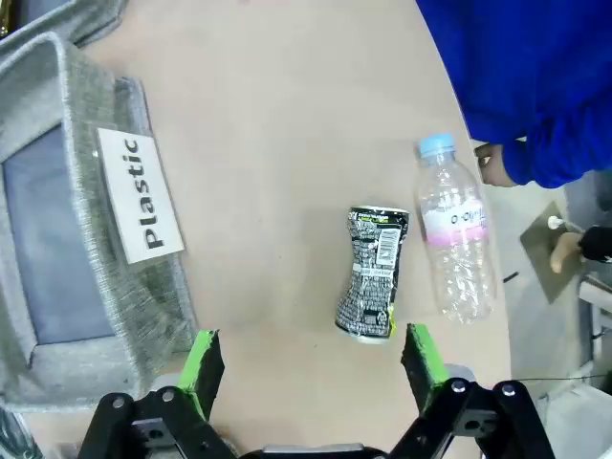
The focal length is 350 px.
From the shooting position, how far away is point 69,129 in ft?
0.581

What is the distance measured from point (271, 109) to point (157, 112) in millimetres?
112

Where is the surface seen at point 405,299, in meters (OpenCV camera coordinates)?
(0.095, 0.060, 0.318)

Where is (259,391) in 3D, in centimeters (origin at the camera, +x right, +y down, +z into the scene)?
(-4.5, 14.9, 30.8)

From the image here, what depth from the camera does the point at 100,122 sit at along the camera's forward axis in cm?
22.4

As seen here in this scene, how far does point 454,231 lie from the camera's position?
0.270 m

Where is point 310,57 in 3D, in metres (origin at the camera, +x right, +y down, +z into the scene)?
(0.004, -0.176, 0.309)

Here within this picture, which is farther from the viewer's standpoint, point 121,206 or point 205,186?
point 205,186

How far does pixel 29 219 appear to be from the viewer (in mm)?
281

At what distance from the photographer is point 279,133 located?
308 millimetres

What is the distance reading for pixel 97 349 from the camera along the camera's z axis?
0.274m

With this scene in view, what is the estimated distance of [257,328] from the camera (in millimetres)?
307

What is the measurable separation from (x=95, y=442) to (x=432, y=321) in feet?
1.026

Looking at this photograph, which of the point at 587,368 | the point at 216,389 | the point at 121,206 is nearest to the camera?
the point at 216,389

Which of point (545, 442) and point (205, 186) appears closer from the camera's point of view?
point (545, 442)

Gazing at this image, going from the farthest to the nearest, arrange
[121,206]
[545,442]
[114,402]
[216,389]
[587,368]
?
[587,368] > [121,206] > [216,389] > [114,402] > [545,442]

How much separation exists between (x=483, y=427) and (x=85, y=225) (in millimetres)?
223

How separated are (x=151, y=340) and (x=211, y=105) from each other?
0.215m

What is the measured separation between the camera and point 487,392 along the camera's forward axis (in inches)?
3.62

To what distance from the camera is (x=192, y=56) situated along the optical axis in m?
0.300

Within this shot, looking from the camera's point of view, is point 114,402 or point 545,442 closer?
point 545,442

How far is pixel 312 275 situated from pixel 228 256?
0.078 metres

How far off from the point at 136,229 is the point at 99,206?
0.041 m
